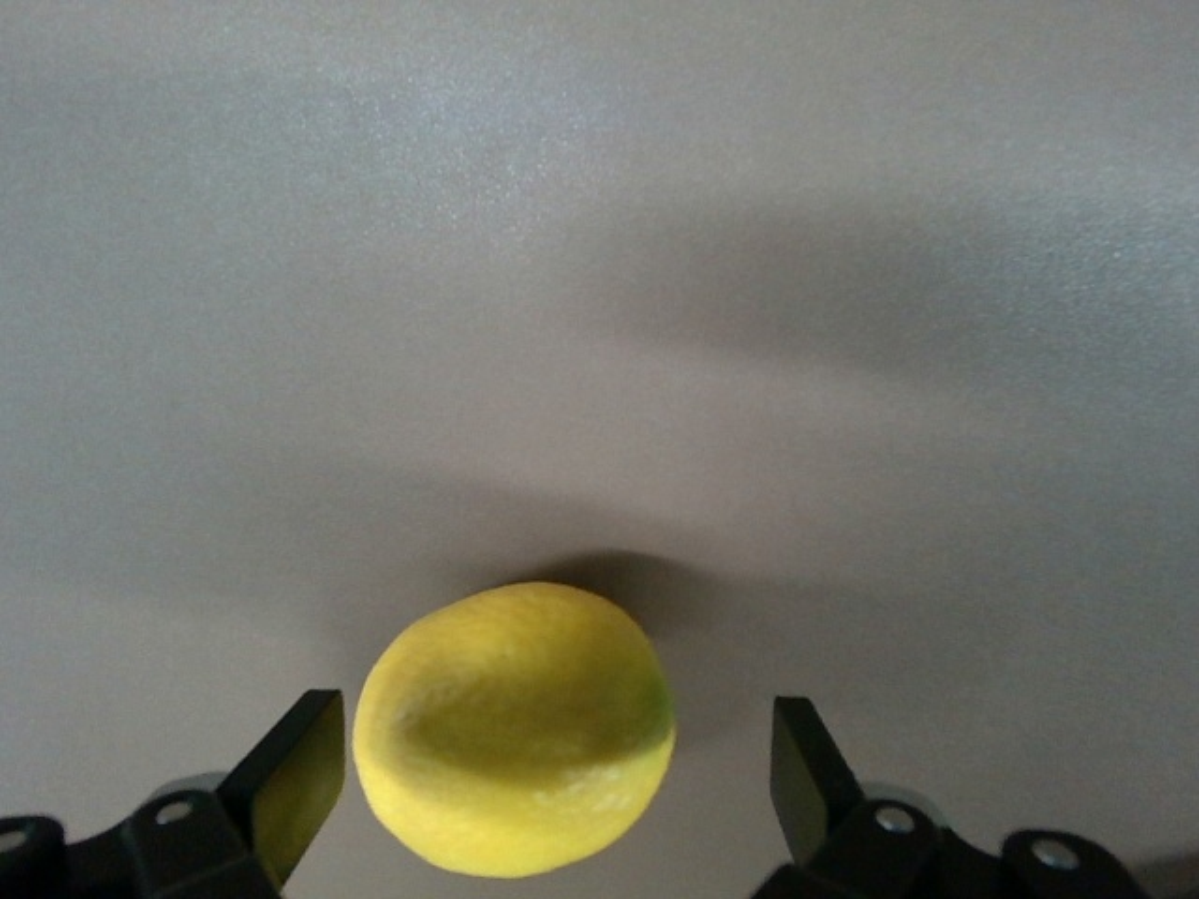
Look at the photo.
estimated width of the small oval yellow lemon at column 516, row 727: 7.0 cm
